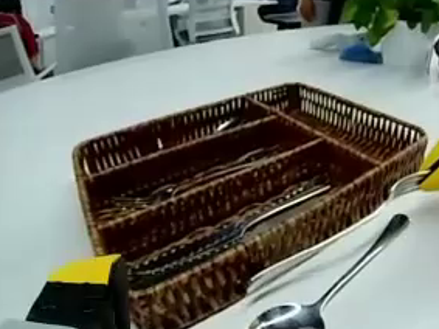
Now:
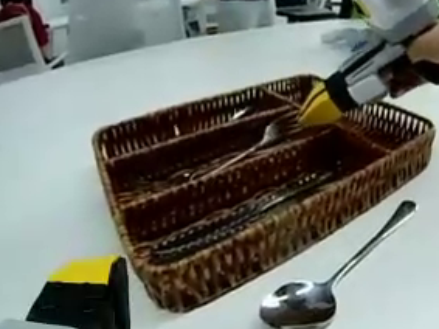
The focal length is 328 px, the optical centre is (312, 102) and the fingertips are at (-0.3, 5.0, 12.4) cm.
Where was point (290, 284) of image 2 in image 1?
[276, 308]
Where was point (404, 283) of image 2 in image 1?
[397, 301]
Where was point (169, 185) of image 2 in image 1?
[151, 202]
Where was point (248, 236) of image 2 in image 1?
[228, 259]
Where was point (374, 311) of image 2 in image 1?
out of view
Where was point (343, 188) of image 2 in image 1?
[330, 204]
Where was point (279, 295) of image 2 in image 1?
[264, 320]
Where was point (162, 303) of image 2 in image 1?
[142, 327]
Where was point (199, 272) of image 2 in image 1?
[178, 296]
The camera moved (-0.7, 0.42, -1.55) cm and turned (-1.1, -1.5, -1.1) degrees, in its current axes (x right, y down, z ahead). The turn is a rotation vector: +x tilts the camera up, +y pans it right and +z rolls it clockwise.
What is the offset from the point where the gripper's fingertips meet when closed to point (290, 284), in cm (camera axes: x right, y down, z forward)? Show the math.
Match in image 1: (276, 308)
Lens distortion: too large to triangulate
Estimated depth ≈ 20.3 cm
Right of the camera ≈ -1.5 cm
Down from the camera ≈ 12.7 cm
Offset = (right, down, depth) - fingertips = (-1.5, 12.7, 20.3) - (-0.3, 5.0, 12.4) = (-1.2, 7.7, 7.9) cm
Between the fingers? no
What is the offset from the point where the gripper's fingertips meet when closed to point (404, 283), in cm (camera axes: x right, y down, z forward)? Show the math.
Match in image 1: (397, 301)
Lens distortion: too large to triangulate
Estimated depth ≈ 22.7 cm
Right of the camera ≈ 7.3 cm
Down from the camera ≈ 14.5 cm
Offset = (right, down, depth) - fingertips = (7.3, 14.5, 22.7) - (-0.3, 5.0, 12.4) = (7.6, 9.5, 10.3) cm
Between the fingers? no
